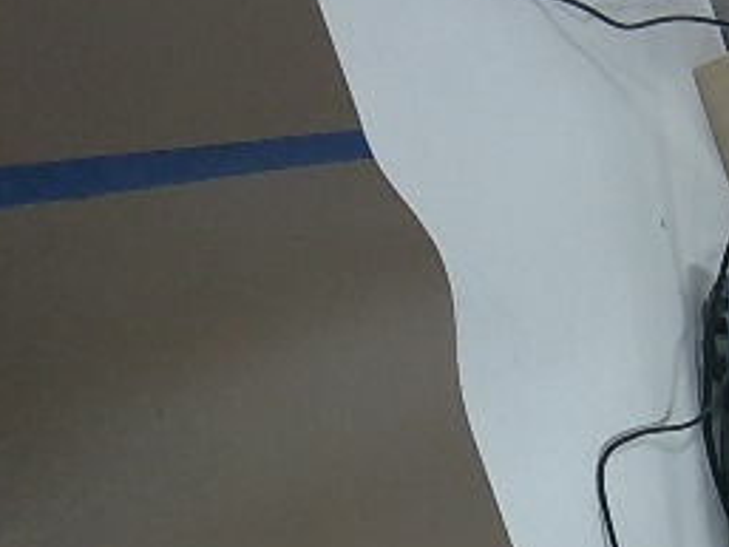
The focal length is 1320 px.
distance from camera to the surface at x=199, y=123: 0.373 m
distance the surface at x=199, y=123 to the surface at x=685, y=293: 0.543 m
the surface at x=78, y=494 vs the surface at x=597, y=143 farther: the surface at x=597, y=143
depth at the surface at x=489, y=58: 0.743 m
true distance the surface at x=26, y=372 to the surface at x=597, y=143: 0.570 m
